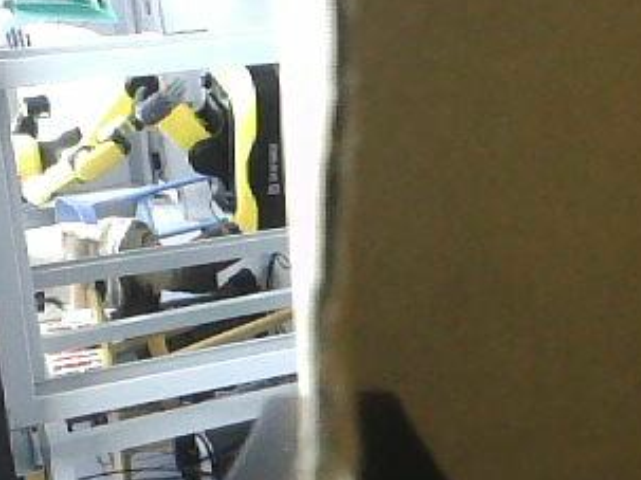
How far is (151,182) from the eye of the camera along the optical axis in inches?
126.31

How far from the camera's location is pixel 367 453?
100 mm

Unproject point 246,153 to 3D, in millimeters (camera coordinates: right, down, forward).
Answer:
(-191, -224, 2682)

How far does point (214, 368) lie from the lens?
1.65m

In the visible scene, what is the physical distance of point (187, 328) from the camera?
2.18m

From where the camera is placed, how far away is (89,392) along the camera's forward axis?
1602mm

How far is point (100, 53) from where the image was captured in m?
1.49

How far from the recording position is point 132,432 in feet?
5.46

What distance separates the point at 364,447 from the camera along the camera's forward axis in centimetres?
10.2

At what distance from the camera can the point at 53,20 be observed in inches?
113.16

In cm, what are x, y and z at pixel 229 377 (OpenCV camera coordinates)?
(-14.3, 21.7, 165.9)

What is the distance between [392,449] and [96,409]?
61.89 inches

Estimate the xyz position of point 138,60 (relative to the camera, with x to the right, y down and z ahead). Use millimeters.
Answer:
(-266, -263, 1518)
